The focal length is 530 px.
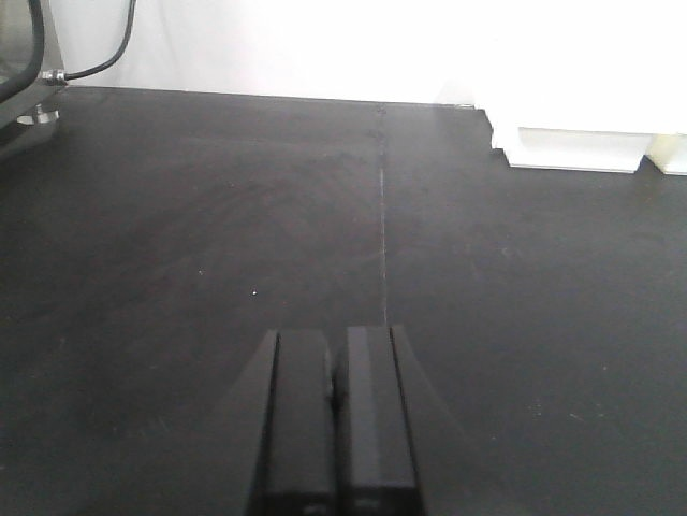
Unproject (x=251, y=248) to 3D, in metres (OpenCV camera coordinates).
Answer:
(-0.065, 0.013, 0.423)

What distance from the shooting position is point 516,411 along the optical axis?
0.29m

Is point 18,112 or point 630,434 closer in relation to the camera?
point 630,434

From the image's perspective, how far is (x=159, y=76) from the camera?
75.9cm

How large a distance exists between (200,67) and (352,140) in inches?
10.92

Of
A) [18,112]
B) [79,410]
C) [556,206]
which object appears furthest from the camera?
[18,112]

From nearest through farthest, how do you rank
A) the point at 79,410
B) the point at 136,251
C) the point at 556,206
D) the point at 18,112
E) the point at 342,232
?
the point at 79,410
the point at 136,251
the point at 342,232
the point at 556,206
the point at 18,112

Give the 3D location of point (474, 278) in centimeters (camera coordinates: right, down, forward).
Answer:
(10.7, 3.4, 39.7)

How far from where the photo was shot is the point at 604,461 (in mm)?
269

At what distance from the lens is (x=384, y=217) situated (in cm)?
47.1

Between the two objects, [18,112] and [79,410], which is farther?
[18,112]

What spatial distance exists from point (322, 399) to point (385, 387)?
11 millimetres

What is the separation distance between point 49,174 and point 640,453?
1.741 feet

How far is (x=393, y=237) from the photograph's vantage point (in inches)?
17.44

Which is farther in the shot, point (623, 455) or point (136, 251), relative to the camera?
point (136, 251)

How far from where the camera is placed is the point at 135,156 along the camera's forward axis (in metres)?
0.57

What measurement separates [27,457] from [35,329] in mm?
99

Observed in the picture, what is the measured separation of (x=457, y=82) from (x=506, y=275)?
403mm

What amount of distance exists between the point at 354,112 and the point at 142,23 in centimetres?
31.5

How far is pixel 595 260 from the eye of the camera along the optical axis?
423 mm

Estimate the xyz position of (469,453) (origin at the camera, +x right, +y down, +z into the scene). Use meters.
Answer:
(0.019, 0.030, 0.074)

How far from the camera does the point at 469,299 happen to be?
376 millimetres

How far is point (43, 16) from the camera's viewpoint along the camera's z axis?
60.4 centimetres
